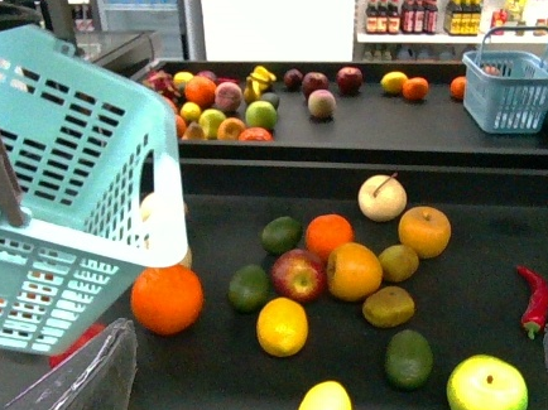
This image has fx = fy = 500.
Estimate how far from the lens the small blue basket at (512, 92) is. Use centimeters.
128.9 centimeters.

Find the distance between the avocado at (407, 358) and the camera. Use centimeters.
59.0 centimeters.

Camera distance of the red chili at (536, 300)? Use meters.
0.702 meters.

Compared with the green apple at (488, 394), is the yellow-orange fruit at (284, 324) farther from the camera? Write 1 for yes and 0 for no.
1

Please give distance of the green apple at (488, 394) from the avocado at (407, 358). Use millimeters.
100 millimeters.

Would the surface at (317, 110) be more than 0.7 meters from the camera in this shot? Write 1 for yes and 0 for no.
1

